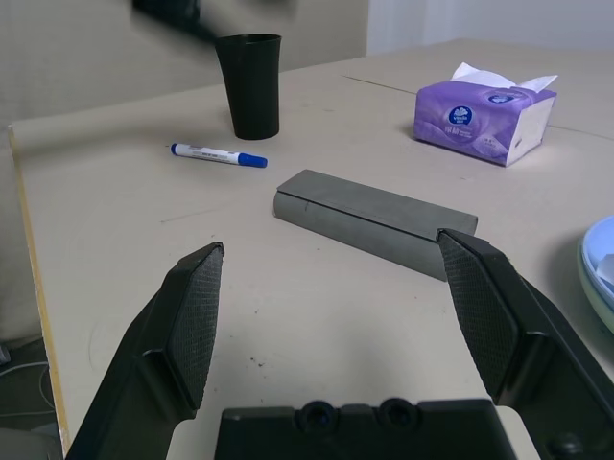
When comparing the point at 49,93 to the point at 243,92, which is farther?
the point at 49,93

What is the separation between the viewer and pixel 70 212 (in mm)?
364

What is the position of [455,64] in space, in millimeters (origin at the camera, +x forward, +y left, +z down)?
(829, -338, -365)

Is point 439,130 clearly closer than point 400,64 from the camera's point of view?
Yes

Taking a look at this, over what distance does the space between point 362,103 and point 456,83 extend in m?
0.196

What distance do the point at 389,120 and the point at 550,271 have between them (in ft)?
1.111

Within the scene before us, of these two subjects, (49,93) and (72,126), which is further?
(49,93)

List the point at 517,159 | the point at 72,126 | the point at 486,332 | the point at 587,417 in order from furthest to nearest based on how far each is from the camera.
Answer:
the point at 72,126 → the point at 517,159 → the point at 486,332 → the point at 587,417

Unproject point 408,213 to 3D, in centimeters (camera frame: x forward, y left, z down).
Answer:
(28.5, -8.0, -1.2)

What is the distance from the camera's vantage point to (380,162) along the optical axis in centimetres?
42.8

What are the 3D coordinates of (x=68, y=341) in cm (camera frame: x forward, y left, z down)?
(23.4, 14.6, 7.0)

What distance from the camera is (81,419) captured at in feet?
0.624

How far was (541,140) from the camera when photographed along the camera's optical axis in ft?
1.455

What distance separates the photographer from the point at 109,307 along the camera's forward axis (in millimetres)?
257

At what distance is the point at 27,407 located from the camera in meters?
1.005

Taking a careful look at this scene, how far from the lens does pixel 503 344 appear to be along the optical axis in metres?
0.084

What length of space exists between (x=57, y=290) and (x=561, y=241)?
38.6cm

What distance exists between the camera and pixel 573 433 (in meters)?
0.069

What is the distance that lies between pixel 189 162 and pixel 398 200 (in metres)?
0.265

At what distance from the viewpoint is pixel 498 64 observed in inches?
32.33

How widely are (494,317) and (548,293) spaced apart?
0.202m

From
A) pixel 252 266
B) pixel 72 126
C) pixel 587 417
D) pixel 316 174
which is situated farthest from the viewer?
pixel 72 126

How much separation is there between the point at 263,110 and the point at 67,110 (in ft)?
2.547
